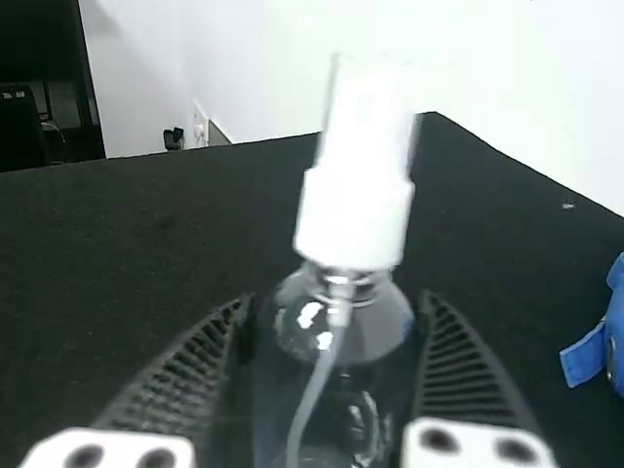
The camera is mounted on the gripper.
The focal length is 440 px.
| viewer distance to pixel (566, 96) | 38 cm |
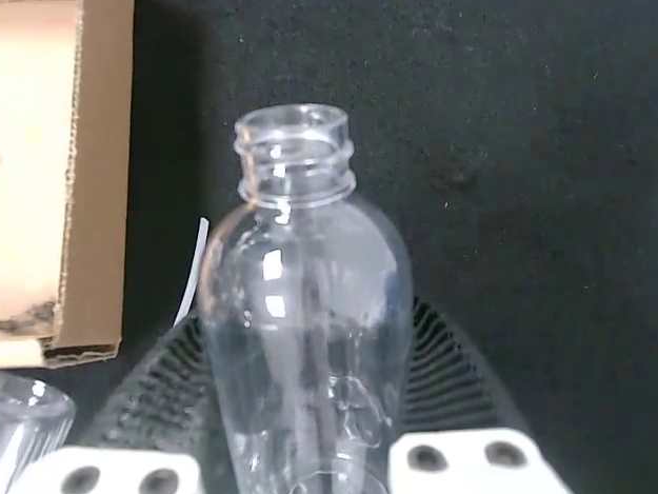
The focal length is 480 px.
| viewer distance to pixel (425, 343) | 13 cm |
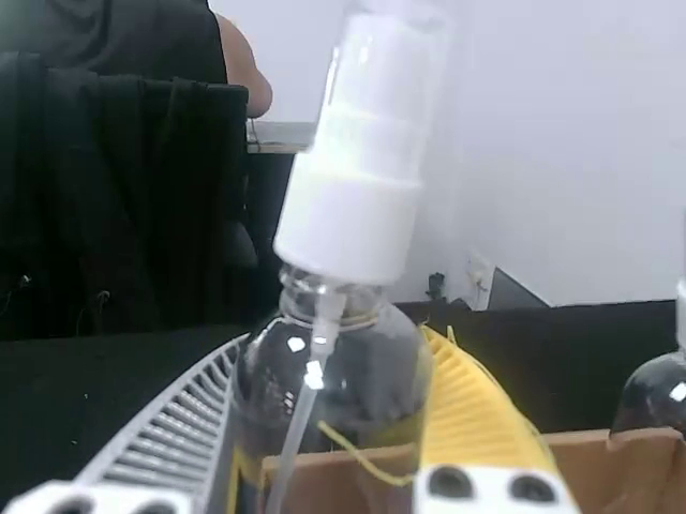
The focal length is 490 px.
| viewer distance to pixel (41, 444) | 24 cm |
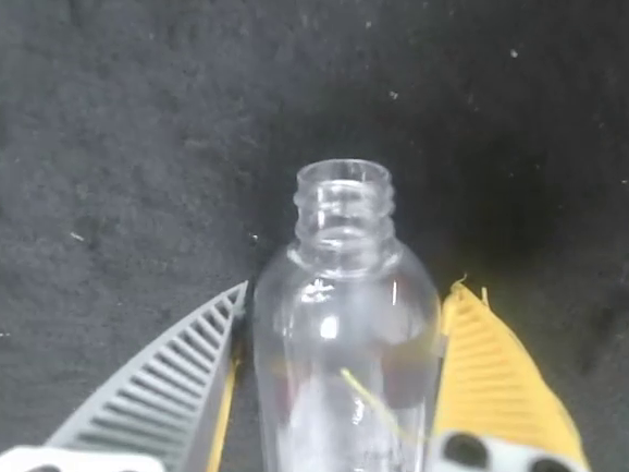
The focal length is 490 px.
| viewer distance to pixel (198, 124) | 12 cm |
